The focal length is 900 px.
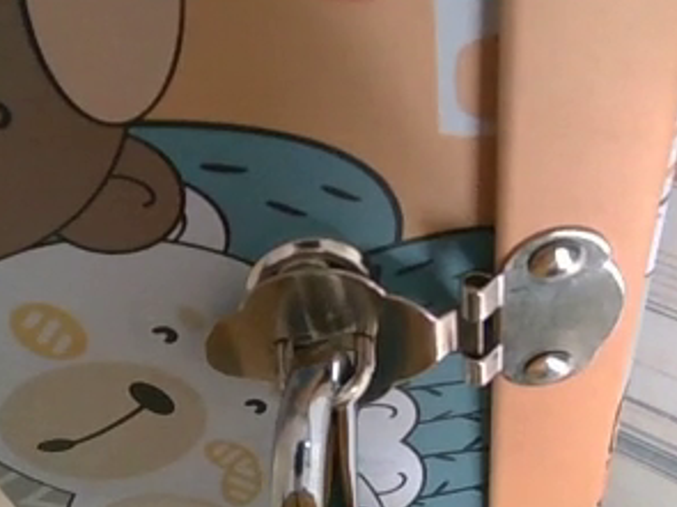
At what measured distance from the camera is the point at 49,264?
0.085 meters

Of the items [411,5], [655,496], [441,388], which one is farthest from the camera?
[655,496]

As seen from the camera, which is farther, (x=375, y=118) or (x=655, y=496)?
(x=655, y=496)

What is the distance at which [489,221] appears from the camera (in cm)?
7.5

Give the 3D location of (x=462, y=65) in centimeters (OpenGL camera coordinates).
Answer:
(0.9, 1.4, -6.5)

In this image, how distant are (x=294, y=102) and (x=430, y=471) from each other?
0.055 metres

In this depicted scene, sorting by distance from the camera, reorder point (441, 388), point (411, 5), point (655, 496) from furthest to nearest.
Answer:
point (655, 496)
point (441, 388)
point (411, 5)

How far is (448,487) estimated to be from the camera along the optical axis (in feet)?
0.356

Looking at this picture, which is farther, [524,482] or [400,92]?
[524,482]

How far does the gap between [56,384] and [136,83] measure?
4.4 cm

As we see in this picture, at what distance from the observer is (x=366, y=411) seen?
96 millimetres

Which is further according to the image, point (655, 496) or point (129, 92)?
point (655, 496)

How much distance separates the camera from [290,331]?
79 mm

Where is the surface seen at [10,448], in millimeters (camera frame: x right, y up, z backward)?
(-40, -24, -108)

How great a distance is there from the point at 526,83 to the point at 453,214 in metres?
0.014

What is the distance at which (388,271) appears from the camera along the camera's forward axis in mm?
80

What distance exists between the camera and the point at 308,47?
65 millimetres

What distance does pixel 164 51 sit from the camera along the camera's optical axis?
0.066 metres

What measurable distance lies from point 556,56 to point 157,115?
0.100ft

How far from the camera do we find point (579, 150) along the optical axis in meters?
0.068

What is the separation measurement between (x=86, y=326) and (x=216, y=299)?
0.61 inches

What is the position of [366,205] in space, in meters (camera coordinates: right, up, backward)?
(0.002, 0.004, -0.075)
